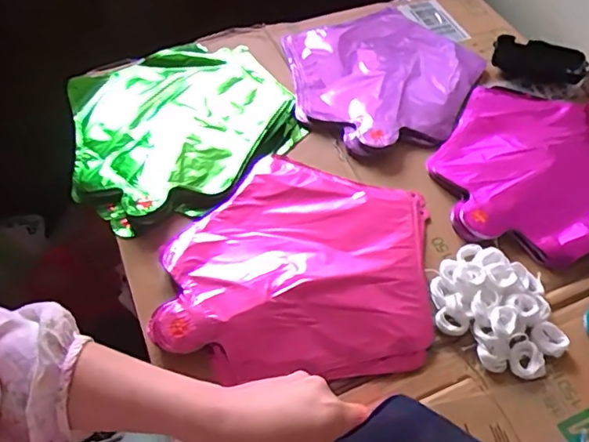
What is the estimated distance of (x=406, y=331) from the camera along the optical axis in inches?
17.66

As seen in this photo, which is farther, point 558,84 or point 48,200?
point 48,200

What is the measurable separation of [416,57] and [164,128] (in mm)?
332

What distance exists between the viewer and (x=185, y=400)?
0.359 m

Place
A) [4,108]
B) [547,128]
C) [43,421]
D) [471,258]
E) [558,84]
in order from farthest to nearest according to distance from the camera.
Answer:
[4,108], [558,84], [547,128], [471,258], [43,421]

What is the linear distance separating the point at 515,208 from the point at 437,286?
125 mm

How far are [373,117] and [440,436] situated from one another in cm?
34.2

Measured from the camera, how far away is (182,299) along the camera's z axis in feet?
1.508

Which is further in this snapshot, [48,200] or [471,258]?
[48,200]

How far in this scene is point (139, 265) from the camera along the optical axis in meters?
0.505

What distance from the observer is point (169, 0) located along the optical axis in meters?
1.106

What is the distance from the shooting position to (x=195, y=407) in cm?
35.6

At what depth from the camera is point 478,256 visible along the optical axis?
19.21 inches

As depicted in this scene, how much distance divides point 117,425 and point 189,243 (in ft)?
0.588

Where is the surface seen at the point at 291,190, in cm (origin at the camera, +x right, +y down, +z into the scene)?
(-0.3, -3.1, 54.0)

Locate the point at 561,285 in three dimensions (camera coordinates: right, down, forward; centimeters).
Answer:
(24.8, 6.0, 49.4)

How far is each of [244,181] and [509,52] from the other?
0.400 meters

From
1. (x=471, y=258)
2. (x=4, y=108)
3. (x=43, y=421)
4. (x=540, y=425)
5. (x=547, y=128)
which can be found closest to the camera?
(x=43, y=421)

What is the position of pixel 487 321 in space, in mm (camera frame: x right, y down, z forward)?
(163, 85, 448)

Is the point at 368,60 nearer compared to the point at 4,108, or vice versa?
the point at 368,60

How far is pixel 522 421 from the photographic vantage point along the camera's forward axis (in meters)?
0.421

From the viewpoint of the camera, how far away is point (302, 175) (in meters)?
0.557

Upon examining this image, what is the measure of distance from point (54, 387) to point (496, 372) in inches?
13.37
